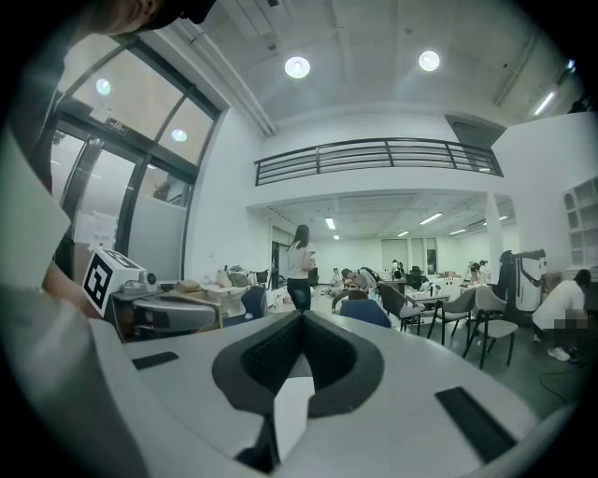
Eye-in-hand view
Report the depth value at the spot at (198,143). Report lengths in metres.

The camera is 2.484 m from the spot at (198,143).

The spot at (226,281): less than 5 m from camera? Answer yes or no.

yes

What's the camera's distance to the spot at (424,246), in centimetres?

Approximately 609.5 cm.

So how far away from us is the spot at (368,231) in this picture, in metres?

The depth is 6.443 m.

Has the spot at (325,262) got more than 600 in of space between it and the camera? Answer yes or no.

no

